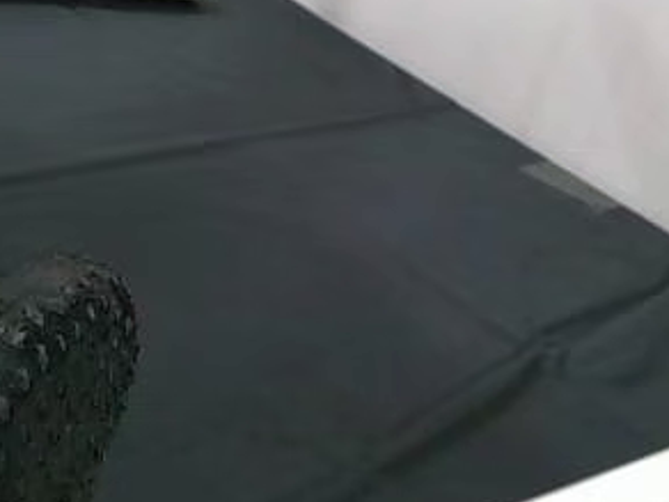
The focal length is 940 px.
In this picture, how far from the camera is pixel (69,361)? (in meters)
I'd say 0.083 meters.

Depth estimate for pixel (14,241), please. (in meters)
It's roughly 0.356 meters from the lens.

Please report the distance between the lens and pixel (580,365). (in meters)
That's 0.387 meters.

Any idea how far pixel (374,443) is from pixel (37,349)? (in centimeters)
Straight line: 24.2 centimeters.

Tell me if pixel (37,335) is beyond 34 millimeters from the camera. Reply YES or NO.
YES

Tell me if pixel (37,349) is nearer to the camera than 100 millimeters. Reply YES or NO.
YES

